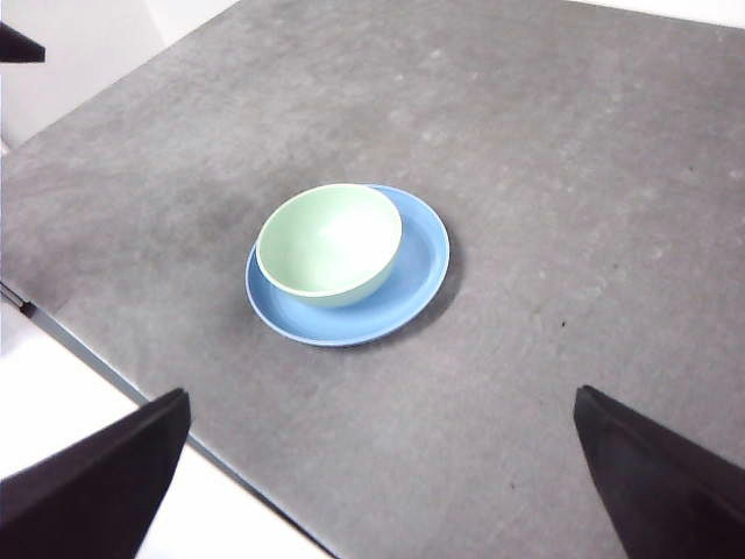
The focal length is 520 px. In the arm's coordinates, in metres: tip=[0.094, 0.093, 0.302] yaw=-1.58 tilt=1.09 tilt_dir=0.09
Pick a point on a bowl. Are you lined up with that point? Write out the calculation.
Bowl: at (330, 243)
Spot straight below the gripper: below the picture
Gap right in the picture ≈ -0.102 m
Gap up in the picture ≈ 0.320 m
Picture right, in the arm's axes = (cos(yaw), sin(yaw)) = (cos(-1.58), sin(-1.58)) = (-0.009, -1.000)
Picture up, in the arm's axes = (-sin(yaw), cos(yaw)) = (1.000, -0.009)
Move = gap right · picture right + gap up · picture up = -0.102 · (-0.009, -1.000) + 0.320 · (1.000, -0.009) = (0.321, 0.099) m
Target = tip + move = (0.094, 0.093) + (0.321, 0.099) = (0.415, 0.192) m
Distance to move = √(0.321² + 0.099²) = 0.336 m
Lined up (within 0.02 m)? 0.336 ≥ 0.02, so no
